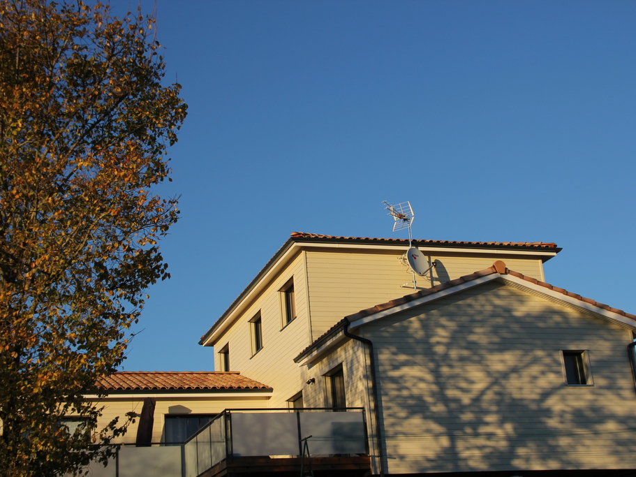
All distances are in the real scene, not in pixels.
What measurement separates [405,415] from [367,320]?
2.11 metres

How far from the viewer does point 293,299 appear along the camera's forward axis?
21339 mm

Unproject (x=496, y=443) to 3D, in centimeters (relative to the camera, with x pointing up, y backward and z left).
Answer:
(-430, -1634, -373)

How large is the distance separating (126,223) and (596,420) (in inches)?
428

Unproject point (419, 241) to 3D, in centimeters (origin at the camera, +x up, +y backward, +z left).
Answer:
(-8, -2110, -276)

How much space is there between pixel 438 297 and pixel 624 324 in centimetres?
451

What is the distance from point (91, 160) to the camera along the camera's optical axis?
45.8 ft

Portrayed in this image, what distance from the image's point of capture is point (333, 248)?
20.5m

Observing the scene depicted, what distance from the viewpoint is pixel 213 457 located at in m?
15.6

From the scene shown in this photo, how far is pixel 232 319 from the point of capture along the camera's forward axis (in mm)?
25620

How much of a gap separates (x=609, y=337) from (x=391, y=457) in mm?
6044

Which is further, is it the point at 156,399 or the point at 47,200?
the point at 156,399

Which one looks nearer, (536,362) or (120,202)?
(120,202)

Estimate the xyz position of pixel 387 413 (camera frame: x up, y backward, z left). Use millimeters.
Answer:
(-3582, -15925, -1412)

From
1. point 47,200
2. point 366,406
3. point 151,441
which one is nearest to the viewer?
point 47,200

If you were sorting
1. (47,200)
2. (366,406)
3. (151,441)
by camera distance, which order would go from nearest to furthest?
(47,200) → (366,406) → (151,441)

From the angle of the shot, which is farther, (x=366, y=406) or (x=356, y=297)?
(x=356, y=297)

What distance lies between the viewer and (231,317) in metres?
25.4

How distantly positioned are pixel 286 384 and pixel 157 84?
356 inches

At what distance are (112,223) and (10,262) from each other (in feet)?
6.05

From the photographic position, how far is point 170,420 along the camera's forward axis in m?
20.8

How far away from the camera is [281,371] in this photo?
69.7 ft

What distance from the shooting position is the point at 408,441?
15.9 meters
